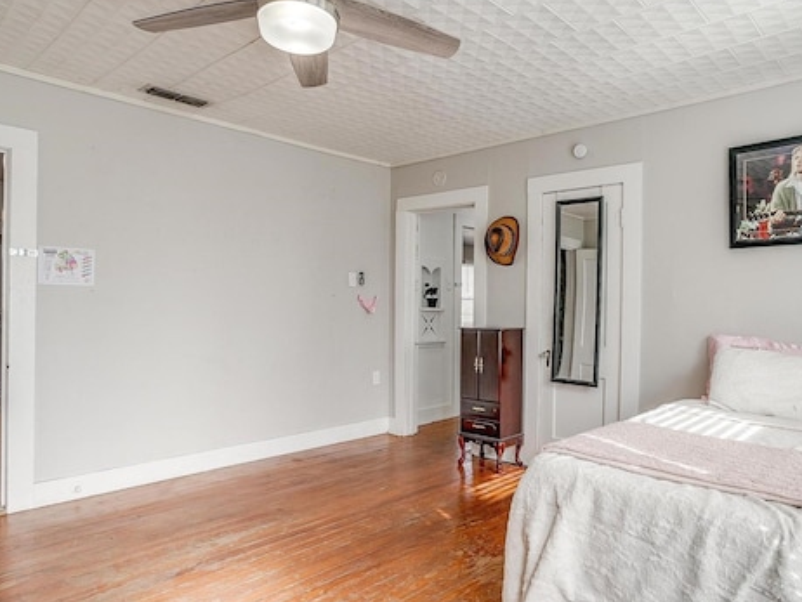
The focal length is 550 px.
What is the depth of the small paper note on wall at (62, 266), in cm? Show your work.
Endpoints: (37, 266), (95, 266)
Physical size ≈ 35.1 cm
Apparent size = 95 - 37 = 58 px
Depth = focal length × physical size / apparent size = 550 × 35.1 / 58 = 332.8 cm
